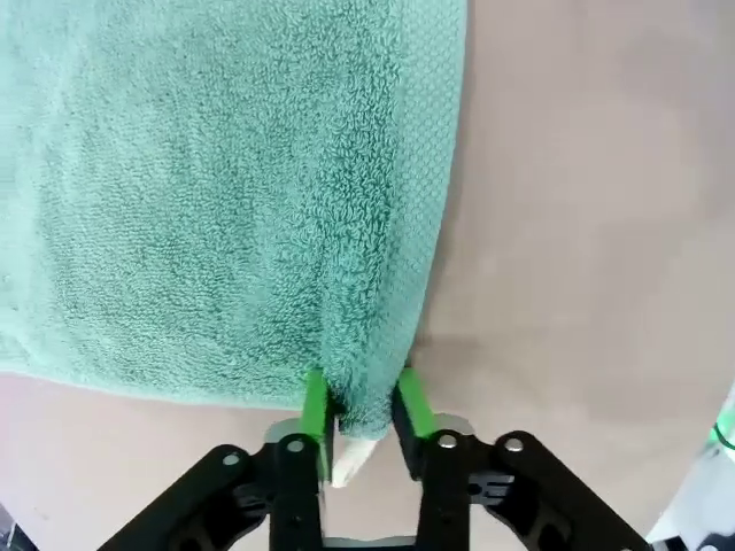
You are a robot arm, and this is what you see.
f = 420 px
Taking depth into account, what's the distance between the mint green towel at (x=218, y=194) and pixel (x=488, y=55)?
A. 6.5 in
B. 3.8 in
B
Report the depth value at pixel (x=159, y=341).
A. 3.5 in
B. 6.2 in
C. 2.0 in
D. 10.9 in
B
Between pixel (x=309, y=149) and pixel (x=159, y=341), what's the distance?
A. 12.8 in
B. 5.8 in
C. 8.7 in
D. 3.9 in
D
Distance, pixel (x=478, y=57) to pixel (x=488, y=217)?
A. 1.3 in
B. 2.0 in
B
